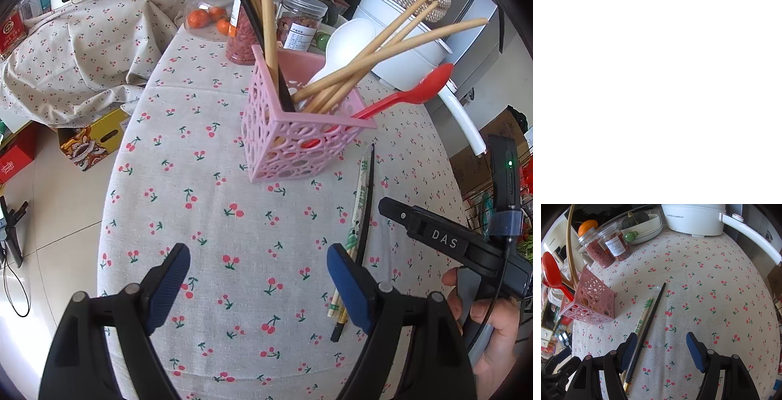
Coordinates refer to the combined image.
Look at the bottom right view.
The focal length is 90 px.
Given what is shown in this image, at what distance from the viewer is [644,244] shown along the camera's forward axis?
23.7 centimetres

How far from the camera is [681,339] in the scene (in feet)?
0.434

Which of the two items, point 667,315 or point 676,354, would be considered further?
point 667,315

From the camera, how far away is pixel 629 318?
6.41 inches

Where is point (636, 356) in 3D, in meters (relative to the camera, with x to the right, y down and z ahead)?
(-0.042, 0.075, 0.133)

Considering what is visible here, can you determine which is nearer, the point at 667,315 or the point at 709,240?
the point at 667,315

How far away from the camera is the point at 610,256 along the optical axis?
0.218m

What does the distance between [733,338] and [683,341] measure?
0.280ft

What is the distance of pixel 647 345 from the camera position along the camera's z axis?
0.455 feet

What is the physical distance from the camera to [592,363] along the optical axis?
5.3 centimetres

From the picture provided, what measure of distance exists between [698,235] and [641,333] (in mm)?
314

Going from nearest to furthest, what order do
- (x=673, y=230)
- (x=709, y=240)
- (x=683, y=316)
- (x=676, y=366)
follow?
1. (x=676, y=366)
2. (x=683, y=316)
3. (x=709, y=240)
4. (x=673, y=230)

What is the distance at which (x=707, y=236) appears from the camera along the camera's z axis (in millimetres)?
208

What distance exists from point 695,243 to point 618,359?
0.303m

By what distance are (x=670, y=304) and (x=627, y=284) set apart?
107 millimetres

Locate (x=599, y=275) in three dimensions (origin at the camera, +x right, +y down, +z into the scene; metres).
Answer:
(-0.200, -0.109, 0.232)

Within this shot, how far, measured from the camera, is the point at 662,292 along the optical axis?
0.166 m
